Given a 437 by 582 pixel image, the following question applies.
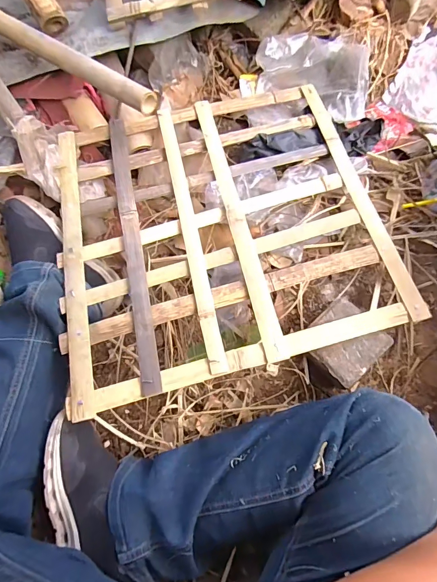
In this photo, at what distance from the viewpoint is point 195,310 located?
21.63 inches

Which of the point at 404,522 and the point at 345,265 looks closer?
the point at 404,522

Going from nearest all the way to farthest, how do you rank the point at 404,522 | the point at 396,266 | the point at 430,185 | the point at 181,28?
the point at 404,522
the point at 396,266
the point at 430,185
the point at 181,28

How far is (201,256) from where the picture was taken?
57.0 centimetres

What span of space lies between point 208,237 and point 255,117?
31.0cm

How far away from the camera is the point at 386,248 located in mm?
559

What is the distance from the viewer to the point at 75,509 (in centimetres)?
49.9

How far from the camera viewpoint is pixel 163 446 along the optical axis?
0.567 meters

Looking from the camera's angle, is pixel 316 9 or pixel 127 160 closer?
pixel 127 160

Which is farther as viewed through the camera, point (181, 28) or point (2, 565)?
point (181, 28)

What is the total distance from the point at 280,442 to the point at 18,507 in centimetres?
33.3

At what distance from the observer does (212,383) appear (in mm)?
590

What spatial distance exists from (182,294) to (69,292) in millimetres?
182

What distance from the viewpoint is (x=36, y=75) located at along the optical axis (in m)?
0.732

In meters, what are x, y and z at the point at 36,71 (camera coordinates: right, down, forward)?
(-0.372, -0.450, 0.734)

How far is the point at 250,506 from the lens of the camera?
0.456 meters

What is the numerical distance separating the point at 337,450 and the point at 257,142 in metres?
0.540

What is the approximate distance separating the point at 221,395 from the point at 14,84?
0.731 meters

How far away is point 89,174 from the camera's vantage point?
0.664 meters

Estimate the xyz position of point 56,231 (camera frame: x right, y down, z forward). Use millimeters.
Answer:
(-284, -104, 639)

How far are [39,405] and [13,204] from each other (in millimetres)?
345

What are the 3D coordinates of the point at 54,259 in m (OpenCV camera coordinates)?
(-0.274, -0.053, 0.614)

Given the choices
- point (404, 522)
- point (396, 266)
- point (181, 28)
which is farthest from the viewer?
point (181, 28)
